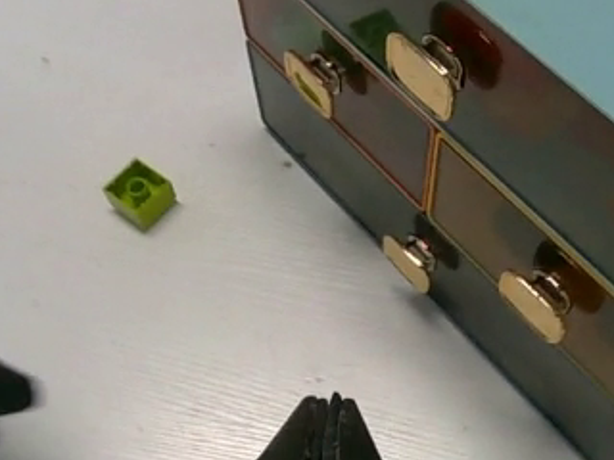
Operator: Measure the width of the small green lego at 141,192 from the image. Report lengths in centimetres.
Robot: 3.9cm.
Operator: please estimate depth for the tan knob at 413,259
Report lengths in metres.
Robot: 0.423m.
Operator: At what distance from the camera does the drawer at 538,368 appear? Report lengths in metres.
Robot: 0.407m.
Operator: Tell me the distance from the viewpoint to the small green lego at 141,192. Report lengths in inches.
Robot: 19.1in.
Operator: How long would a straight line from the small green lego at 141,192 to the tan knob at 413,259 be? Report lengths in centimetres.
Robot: 18.9cm.
